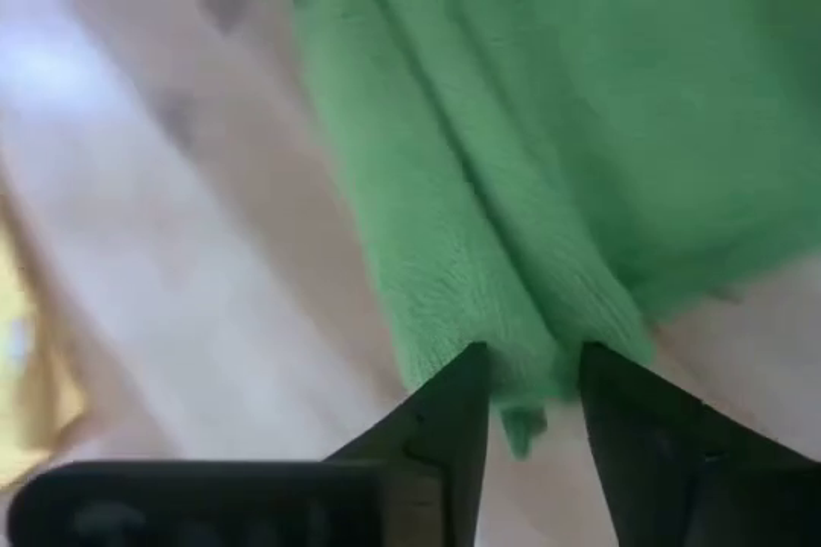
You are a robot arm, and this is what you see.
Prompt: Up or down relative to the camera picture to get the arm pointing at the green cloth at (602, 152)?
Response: up

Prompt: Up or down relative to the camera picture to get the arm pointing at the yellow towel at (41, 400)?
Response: down

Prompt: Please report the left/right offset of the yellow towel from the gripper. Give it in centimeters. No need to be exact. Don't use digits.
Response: twenty-one centimetres left

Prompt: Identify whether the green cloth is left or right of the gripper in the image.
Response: right

